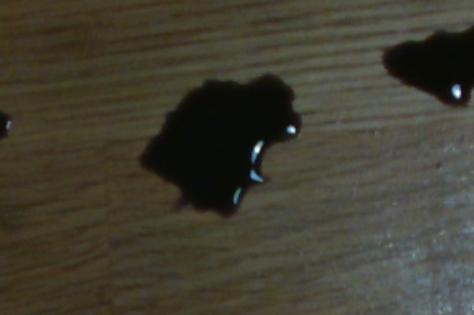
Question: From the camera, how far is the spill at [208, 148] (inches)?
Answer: 8.9in

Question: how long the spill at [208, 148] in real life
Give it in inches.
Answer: 1.3in

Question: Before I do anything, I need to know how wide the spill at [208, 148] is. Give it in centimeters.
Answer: 2.4cm

